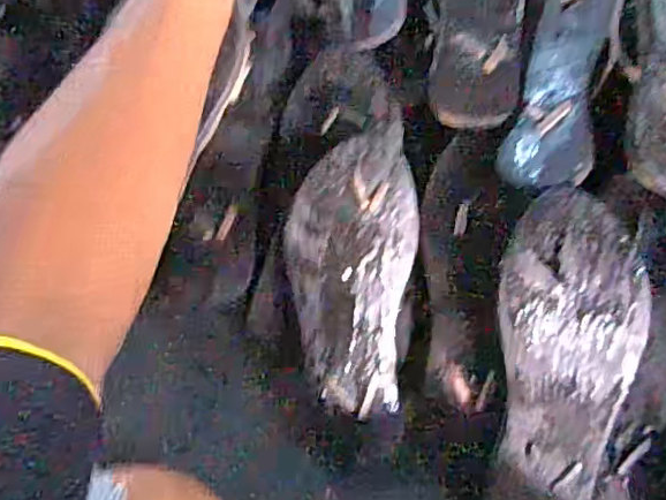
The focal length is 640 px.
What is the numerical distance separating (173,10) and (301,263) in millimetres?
206

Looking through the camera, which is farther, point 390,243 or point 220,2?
point 390,243

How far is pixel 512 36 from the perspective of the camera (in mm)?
492

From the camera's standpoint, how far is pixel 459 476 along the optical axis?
0.494 meters

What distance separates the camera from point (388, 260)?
0.481m

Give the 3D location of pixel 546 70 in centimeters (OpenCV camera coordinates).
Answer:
(17.5, -14.5, 49.1)

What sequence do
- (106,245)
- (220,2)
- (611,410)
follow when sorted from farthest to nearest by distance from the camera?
(611,410), (220,2), (106,245)

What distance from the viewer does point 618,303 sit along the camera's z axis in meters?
0.422

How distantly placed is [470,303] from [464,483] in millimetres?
125

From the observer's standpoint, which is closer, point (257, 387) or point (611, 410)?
point (611, 410)

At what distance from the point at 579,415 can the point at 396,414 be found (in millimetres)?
132

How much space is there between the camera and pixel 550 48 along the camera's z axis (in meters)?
0.498

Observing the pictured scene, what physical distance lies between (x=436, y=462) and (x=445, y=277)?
0.132 metres

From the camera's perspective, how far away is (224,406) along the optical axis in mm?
501

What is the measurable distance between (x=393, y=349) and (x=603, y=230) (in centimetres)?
17.9

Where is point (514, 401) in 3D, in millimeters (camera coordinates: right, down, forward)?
(127, 100, 455)

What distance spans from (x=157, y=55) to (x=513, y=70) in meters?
0.281

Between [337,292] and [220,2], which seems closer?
[220,2]

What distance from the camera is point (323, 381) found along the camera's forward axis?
50.4cm

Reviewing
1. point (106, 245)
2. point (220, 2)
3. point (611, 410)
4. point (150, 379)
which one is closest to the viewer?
point (106, 245)

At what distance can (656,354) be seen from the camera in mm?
460

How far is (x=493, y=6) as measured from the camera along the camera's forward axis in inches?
19.78

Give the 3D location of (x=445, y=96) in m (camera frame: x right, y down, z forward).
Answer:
(0.093, -0.126, 0.503)
